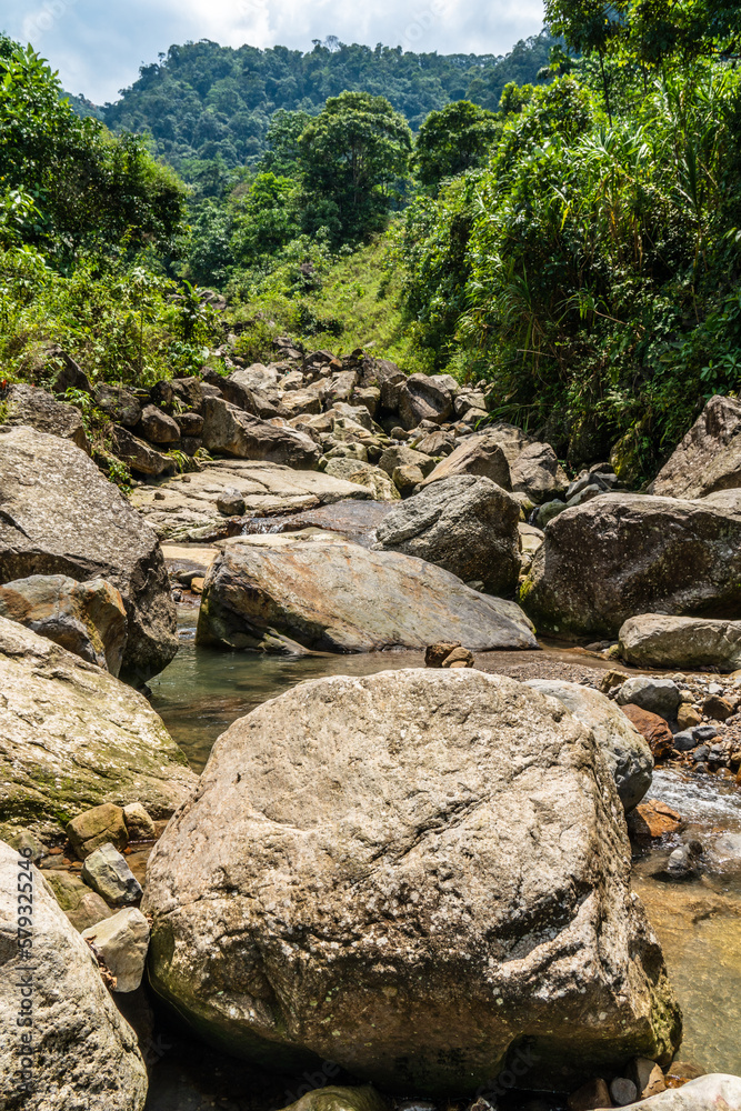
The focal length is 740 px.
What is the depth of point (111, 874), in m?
2.369
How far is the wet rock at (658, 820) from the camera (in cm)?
351.4
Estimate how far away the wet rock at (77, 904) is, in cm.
230.3
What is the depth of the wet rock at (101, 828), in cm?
268.9
